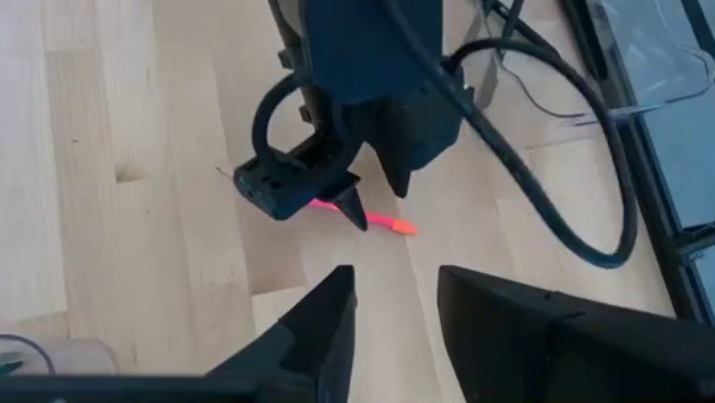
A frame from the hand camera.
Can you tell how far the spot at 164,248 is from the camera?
357 mm
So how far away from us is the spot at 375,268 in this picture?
381 mm
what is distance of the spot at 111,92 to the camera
379 mm
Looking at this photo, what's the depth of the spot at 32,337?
326 mm
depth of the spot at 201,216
367 mm
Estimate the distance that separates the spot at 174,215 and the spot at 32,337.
141 mm
